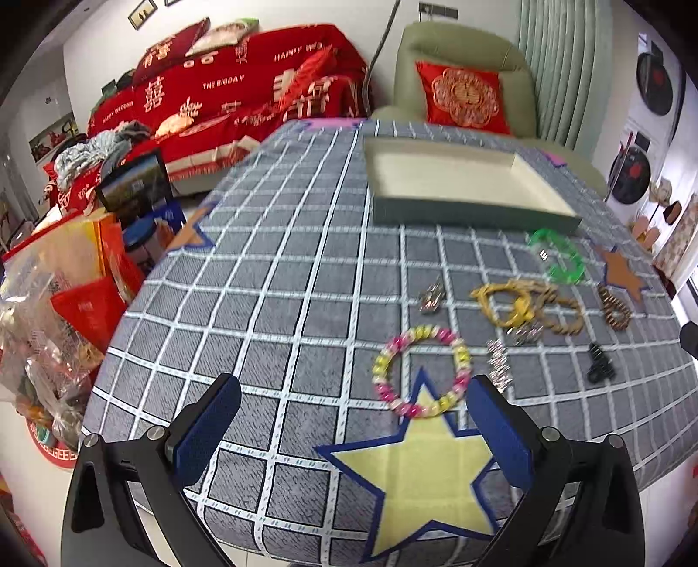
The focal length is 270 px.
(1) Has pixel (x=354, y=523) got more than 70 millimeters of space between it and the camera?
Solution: Yes
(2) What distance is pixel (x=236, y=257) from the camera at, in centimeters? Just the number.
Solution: 24.8
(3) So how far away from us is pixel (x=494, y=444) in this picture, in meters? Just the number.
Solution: 0.074
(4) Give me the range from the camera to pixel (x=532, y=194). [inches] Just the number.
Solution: 13.2
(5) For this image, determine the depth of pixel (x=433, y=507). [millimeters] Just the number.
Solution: 116
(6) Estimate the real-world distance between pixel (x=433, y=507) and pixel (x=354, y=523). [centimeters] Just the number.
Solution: 4.6
